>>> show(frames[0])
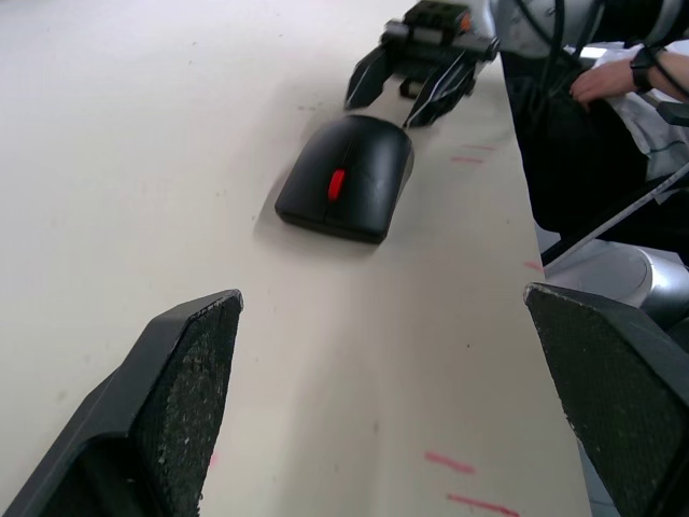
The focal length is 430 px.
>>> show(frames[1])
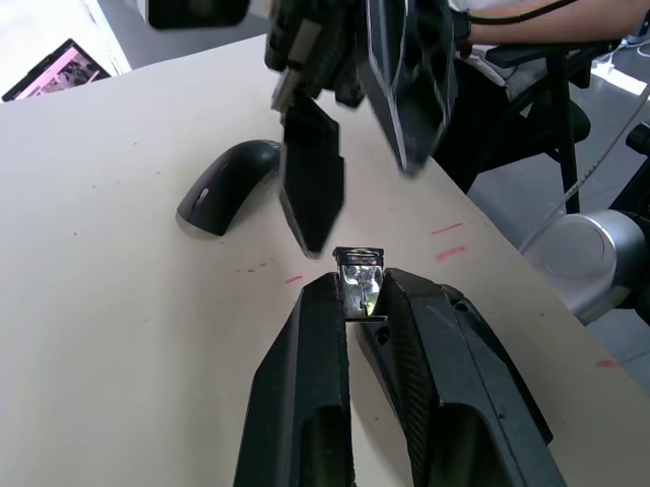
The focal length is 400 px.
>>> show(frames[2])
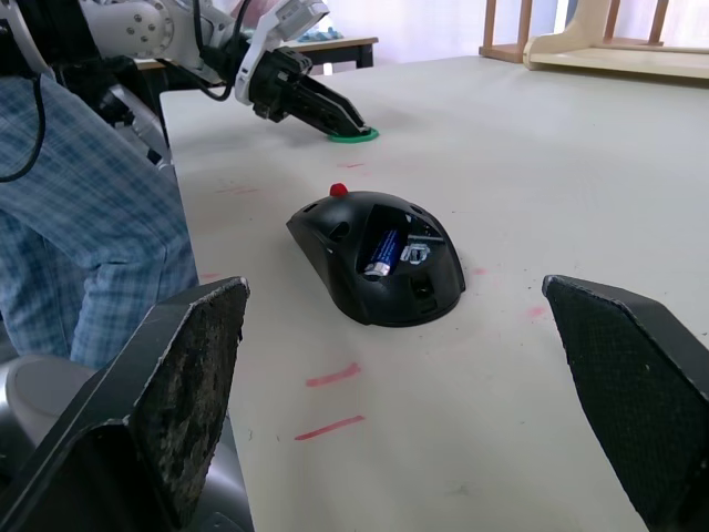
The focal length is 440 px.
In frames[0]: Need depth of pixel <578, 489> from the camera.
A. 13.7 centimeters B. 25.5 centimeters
A
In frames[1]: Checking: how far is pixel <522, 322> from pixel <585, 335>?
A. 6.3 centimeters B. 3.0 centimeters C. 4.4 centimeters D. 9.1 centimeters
B
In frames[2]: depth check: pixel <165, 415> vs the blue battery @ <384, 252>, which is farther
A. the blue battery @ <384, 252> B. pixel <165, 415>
A
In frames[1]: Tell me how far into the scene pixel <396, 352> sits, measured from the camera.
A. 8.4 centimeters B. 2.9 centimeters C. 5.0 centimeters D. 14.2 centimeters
A
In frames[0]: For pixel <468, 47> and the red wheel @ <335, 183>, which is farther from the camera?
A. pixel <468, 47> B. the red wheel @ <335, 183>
A
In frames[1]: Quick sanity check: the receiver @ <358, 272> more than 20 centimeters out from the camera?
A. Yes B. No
B
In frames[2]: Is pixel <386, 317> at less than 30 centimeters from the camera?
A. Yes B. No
A
